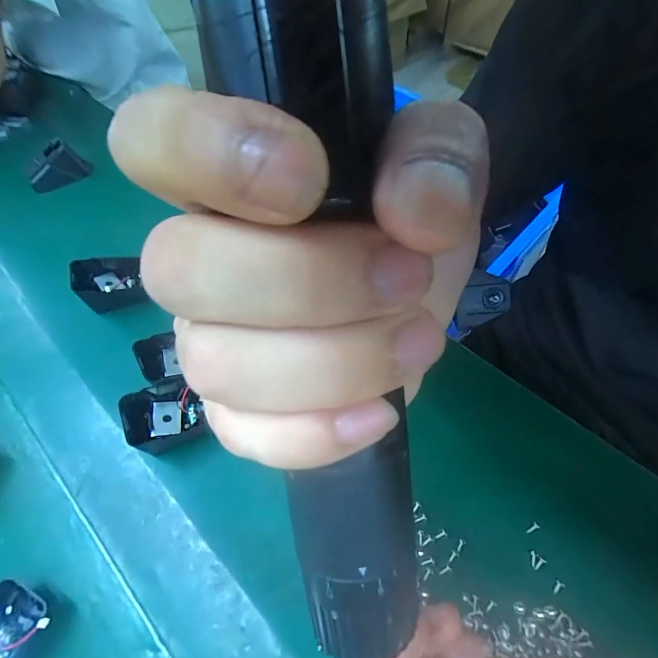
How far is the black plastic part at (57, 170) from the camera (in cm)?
47.9
